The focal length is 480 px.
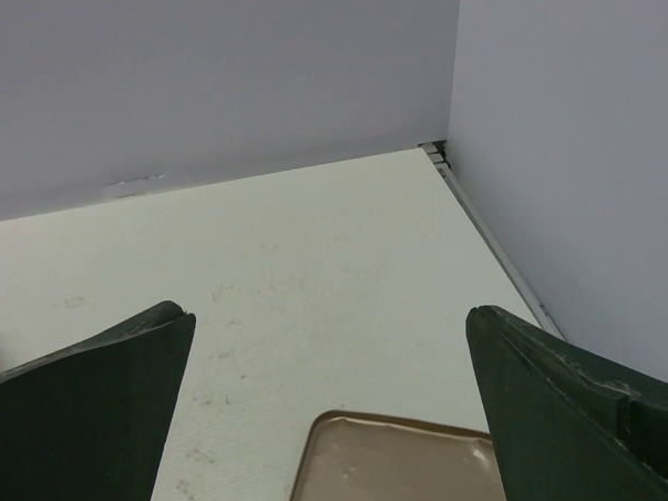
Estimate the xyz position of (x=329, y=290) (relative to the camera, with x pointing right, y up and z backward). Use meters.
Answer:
(-0.005, -0.047, -0.557)

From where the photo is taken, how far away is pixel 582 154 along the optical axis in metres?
0.48

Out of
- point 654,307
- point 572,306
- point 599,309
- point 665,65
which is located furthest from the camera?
point 572,306

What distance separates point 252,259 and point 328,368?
191mm

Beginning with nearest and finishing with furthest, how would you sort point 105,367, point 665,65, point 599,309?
point 105,367 < point 665,65 < point 599,309

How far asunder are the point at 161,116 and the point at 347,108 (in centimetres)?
27.5

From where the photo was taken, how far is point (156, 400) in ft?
0.41

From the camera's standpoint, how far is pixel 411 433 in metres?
0.42

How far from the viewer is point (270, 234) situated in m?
0.64

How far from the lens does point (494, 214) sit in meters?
0.68

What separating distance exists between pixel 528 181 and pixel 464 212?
3.72 inches

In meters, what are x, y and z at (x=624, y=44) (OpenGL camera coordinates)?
(0.244, 0.173, -0.398)

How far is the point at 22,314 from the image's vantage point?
567 millimetres

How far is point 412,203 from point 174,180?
0.38m

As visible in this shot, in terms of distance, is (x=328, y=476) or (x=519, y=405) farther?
(x=328, y=476)

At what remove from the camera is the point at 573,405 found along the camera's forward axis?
0.09 m

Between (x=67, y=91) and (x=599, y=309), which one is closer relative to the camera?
(x=599, y=309)

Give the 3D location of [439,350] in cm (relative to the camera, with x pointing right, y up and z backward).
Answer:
(10.6, -10.1, -48.5)

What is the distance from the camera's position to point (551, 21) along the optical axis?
484 mm

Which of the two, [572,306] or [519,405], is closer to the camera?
[519,405]

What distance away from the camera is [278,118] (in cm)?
73.0

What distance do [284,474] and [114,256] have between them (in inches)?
14.96

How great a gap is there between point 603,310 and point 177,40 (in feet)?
1.98
